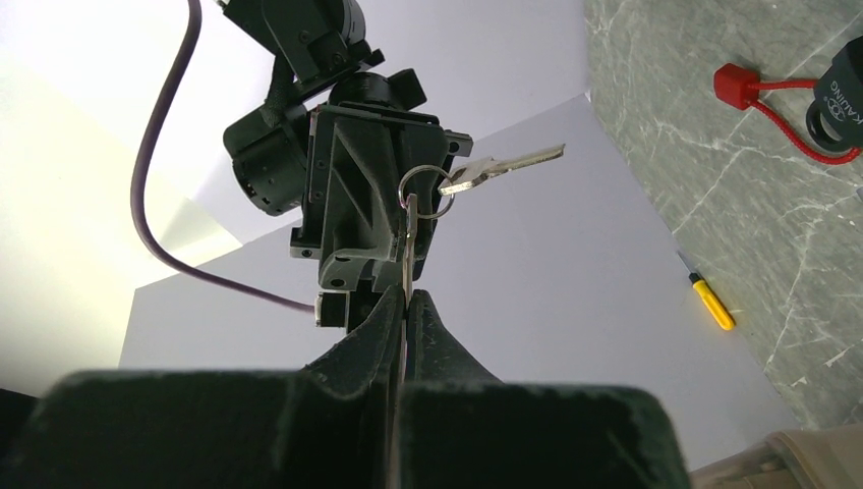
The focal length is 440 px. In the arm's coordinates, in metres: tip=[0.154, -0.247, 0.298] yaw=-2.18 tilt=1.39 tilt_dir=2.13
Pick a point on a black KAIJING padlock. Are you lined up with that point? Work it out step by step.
Black KAIJING padlock: at (835, 116)
Spot straight below the gripper: right of the picture
Gap right in the picture ≈ 0.083 m, after correcting for the viewing angle (in raw pixels, the point is left of the landing spot)
Gap up in the picture ≈ -0.171 m
Picture right, in the arm's axes = (cos(yaw), sin(yaw)) = (cos(-2.18), sin(-2.18)) = (-0.572, -0.820)
Picture up, in the arm's axes = (-sin(yaw), cos(yaw)) = (0.820, -0.572)
Move = gap right · picture right + gap up · picture up = 0.083 · (-0.572, -0.820) + (-0.171) · (0.820, -0.572) = (-0.188, 0.030) m
Target = tip + move = (0.154, -0.247) + (-0.188, 0.030) = (-0.034, -0.217) m
Distance to move = √((-0.188)² + 0.030²) = 0.190 m
Lined up (within 0.02 m)? 0.190 ≥ 0.02, so no
